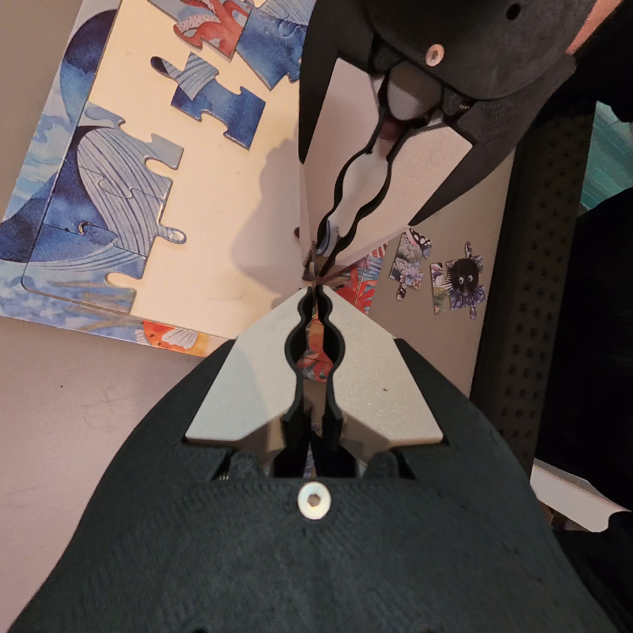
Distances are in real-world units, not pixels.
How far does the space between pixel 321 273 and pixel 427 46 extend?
0.366 ft

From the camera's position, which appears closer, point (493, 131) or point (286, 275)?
point (493, 131)

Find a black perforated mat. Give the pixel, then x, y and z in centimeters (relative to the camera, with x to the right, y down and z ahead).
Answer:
(534,239), at (22.0, -7.7, 26.9)

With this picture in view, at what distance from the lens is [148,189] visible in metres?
0.152

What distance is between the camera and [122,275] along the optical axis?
0.149 metres

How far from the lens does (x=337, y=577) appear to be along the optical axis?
1.60 inches

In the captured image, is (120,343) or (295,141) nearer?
(120,343)

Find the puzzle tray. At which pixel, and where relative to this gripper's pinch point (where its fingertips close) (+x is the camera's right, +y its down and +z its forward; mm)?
[212,192], offset (-65, -62, 13)

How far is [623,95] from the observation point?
26.2 cm

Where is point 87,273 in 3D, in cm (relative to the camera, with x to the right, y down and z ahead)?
(-12.3, -2.3, 14.3)

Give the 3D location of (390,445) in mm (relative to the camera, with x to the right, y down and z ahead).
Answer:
(17, 30, 62)

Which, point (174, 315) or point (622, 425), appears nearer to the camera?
point (174, 315)

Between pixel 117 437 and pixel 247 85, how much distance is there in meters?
0.229

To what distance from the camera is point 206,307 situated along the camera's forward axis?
168 mm

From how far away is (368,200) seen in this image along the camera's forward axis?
0.688 ft

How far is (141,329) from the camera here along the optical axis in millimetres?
154

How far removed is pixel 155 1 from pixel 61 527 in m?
0.294

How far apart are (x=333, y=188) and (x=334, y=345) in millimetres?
81

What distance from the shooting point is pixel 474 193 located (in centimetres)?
25.7
